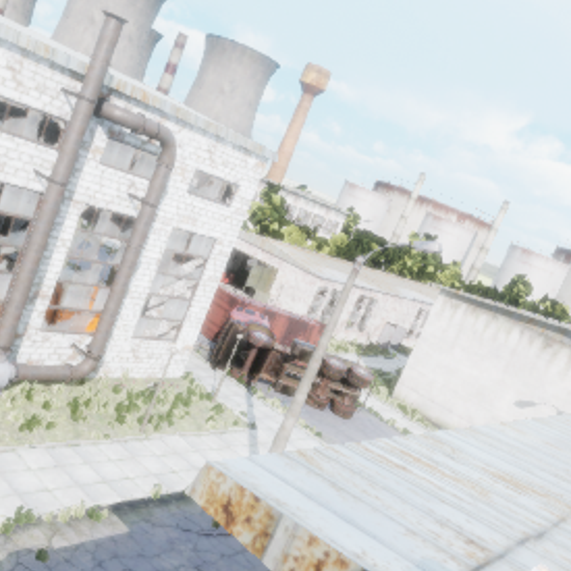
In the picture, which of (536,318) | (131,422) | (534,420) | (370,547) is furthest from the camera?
(536,318)

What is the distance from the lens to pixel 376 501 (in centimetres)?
476

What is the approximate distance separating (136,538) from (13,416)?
6.30 m

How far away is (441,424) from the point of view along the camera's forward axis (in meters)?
41.7

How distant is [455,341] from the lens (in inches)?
1647

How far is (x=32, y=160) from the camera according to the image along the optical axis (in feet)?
69.7

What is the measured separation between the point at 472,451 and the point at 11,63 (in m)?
18.1

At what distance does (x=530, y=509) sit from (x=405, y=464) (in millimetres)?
1105

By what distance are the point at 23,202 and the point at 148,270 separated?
56.8 feet

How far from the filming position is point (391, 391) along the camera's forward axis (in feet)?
148

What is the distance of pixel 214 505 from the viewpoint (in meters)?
4.32

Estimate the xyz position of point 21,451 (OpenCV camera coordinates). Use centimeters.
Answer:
(-786, 495, 1919)

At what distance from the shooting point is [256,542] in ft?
13.5

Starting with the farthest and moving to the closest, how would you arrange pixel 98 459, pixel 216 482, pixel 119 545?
pixel 98 459 → pixel 119 545 → pixel 216 482

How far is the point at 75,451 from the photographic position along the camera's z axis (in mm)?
20661

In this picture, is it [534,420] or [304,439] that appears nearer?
[534,420]

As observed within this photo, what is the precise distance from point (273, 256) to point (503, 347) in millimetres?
19349

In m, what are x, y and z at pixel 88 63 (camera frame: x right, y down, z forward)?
(-6.63, -7.37, 21.90)

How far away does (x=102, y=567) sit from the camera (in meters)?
15.9

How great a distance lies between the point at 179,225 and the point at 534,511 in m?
22.9

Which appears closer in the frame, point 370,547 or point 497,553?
point 370,547

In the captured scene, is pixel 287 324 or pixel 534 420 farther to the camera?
pixel 287 324

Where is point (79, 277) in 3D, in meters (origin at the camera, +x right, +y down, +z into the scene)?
(-13.19, -0.47, 41.60)
